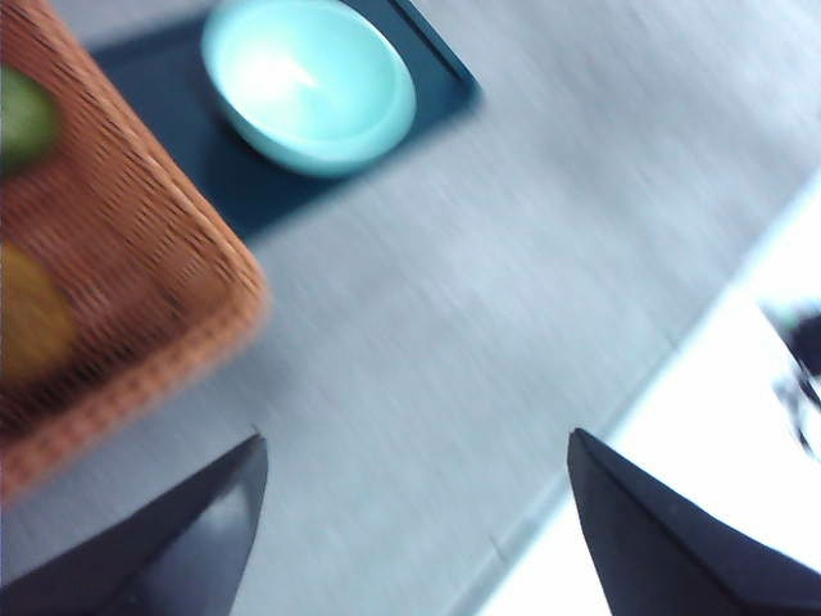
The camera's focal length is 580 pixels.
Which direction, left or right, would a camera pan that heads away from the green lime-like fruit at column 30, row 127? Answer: right
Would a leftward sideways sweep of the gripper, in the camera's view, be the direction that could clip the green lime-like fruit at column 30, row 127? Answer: yes
